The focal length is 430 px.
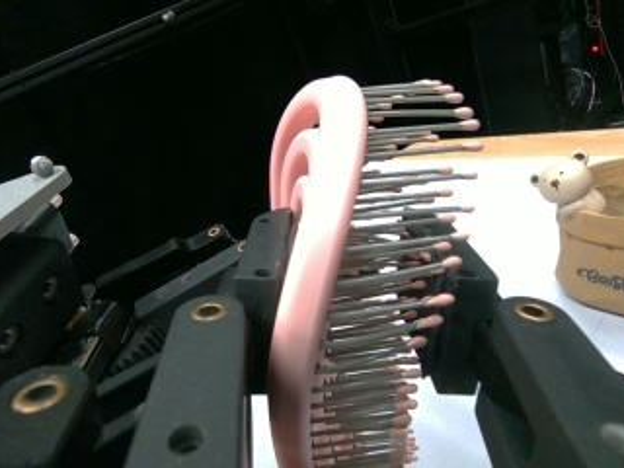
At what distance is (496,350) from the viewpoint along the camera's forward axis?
0.07m

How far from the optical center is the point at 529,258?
33.9 centimetres

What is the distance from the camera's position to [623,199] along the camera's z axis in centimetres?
27.4

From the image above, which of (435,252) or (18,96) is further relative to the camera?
(18,96)

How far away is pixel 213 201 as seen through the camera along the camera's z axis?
122.2 centimetres

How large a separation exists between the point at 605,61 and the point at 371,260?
2.07m

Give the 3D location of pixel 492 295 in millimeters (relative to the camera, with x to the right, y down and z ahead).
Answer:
(34, 11, 79)

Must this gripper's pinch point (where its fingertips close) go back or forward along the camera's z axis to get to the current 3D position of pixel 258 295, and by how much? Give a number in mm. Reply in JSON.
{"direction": "back", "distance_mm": 34}

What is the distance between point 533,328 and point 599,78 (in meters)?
2.05

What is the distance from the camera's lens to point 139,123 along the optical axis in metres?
1.06

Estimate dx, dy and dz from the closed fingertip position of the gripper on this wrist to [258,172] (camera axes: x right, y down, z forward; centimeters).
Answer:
(-17.3, -19.5, 118.9)

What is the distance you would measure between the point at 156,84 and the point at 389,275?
1.14m

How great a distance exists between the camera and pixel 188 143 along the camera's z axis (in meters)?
1.15

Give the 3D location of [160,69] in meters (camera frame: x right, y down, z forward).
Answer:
(-0.384, -0.420, 1.075)

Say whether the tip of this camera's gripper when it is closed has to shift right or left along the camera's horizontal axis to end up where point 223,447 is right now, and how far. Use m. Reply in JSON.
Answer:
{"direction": "left", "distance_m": 0.019}

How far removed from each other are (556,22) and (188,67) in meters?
1.44

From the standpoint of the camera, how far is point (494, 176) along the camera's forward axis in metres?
0.47

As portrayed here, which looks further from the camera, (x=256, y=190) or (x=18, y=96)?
(x=256, y=190)

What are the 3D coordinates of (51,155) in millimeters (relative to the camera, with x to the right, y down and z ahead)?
(-594, -180, 963)

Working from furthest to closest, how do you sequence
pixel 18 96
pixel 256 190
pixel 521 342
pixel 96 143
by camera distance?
pixel 256 190
pixel 96 143
pixel 18 96
pixel 521 342

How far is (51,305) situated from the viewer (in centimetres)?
14.9

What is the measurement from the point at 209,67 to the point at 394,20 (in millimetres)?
664

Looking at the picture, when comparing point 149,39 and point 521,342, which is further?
point 149,39

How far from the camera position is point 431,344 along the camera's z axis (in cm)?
8.4

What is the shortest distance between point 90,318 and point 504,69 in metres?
1.55

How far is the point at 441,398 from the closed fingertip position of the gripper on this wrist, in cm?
19.7

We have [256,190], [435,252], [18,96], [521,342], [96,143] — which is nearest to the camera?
[521,342]
